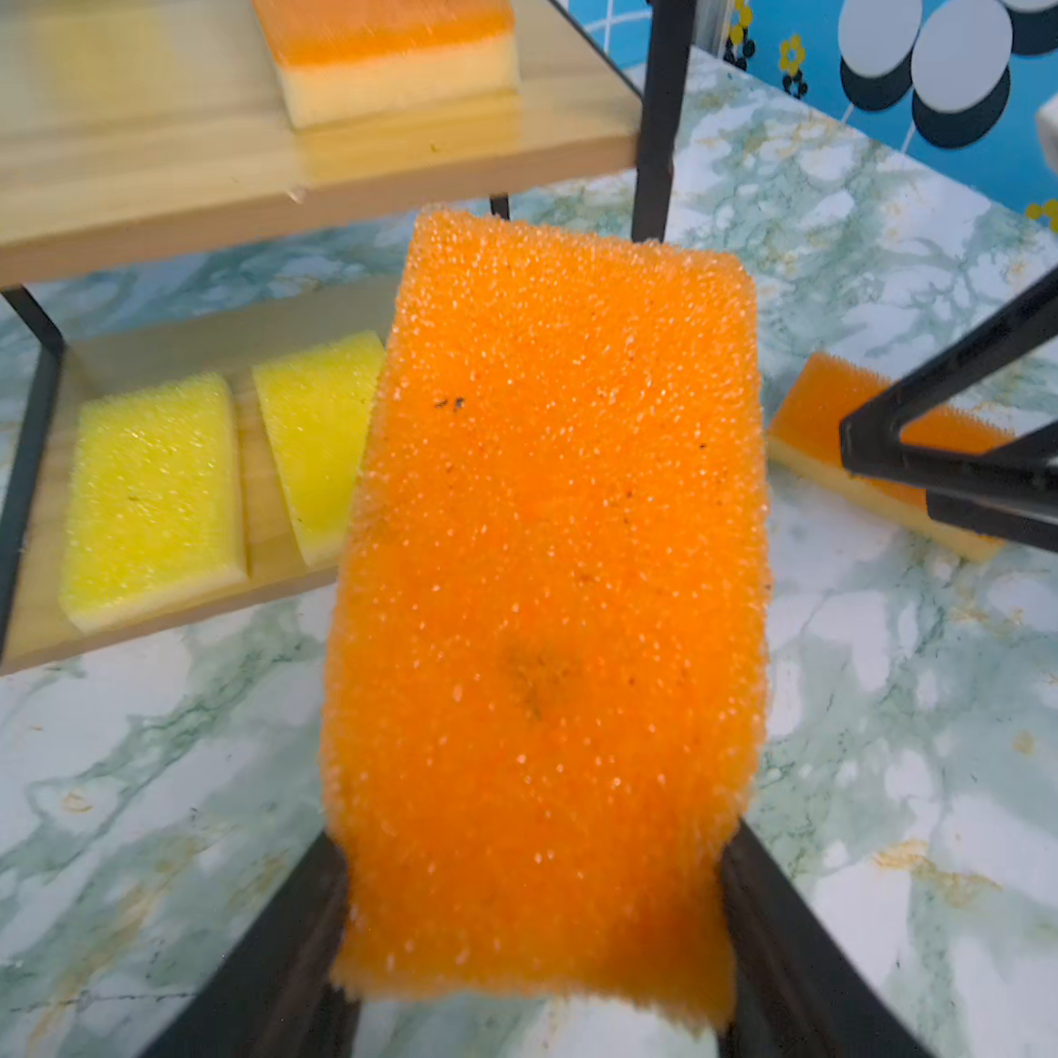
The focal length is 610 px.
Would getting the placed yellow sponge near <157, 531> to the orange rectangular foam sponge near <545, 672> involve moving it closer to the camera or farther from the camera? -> closer
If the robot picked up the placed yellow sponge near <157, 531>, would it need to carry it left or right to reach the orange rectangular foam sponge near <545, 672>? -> right
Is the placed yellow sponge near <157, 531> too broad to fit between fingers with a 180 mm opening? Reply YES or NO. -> NO
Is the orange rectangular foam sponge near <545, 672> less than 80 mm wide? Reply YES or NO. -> YES
